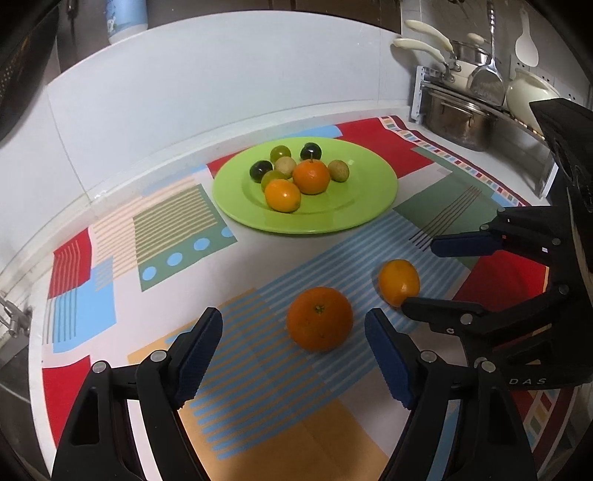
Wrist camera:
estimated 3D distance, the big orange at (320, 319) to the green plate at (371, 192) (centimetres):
16.4
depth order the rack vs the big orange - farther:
rack
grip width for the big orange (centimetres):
4.0
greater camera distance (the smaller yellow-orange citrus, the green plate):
green plate
